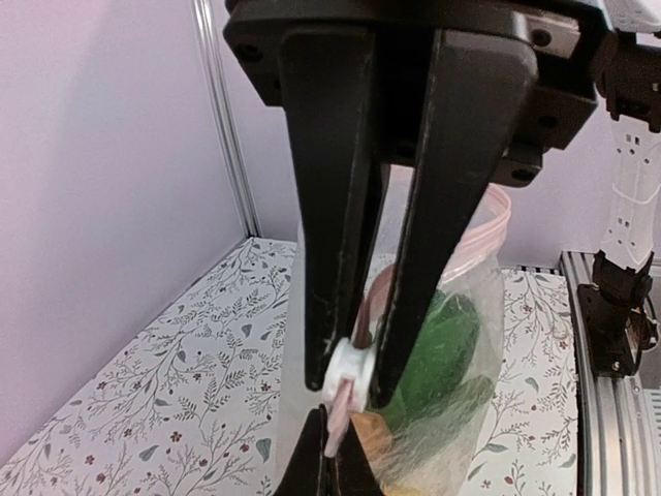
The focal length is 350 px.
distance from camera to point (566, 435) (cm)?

It's 30.2 cm away.

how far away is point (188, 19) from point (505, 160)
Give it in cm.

It's about 78.1 cm.

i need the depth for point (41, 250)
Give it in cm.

Depth: 42.0 cm.

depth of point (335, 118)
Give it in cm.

It's 6.4 cm away.

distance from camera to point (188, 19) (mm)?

About 619 mm.

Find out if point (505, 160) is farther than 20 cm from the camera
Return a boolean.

false

